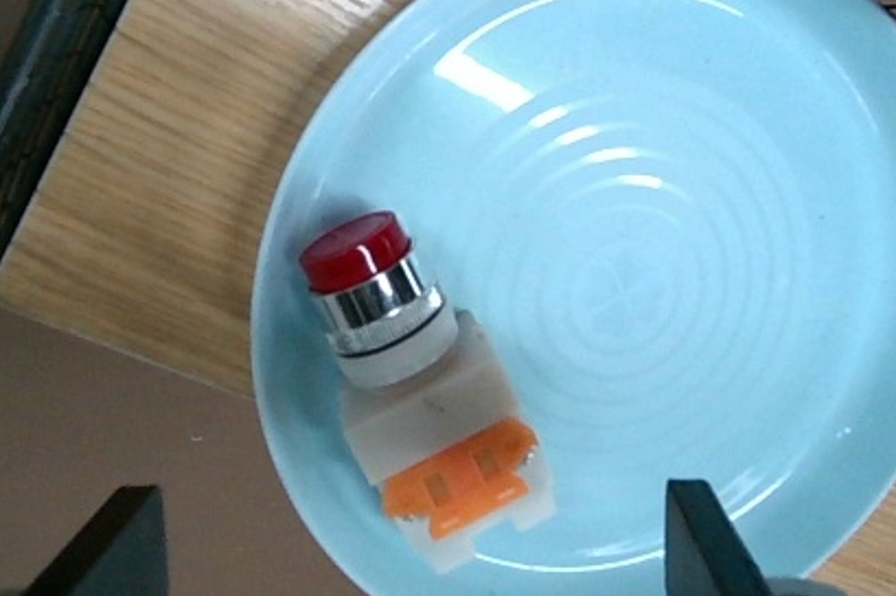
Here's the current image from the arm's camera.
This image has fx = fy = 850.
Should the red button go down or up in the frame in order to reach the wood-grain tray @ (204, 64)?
up
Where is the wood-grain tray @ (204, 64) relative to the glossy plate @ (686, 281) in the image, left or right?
left
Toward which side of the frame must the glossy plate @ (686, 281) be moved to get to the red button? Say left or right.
left
